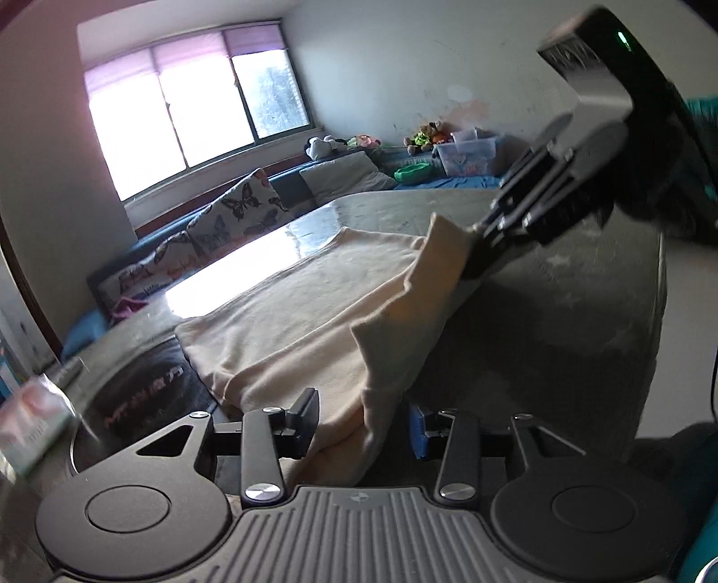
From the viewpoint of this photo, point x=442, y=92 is 1.94 m away.
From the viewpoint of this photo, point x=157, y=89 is 1.94 m away.
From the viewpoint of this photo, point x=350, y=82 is 2.40 m away.
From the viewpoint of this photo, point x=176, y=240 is 1.65 m away.
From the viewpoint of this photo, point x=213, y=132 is 2.43 m away.
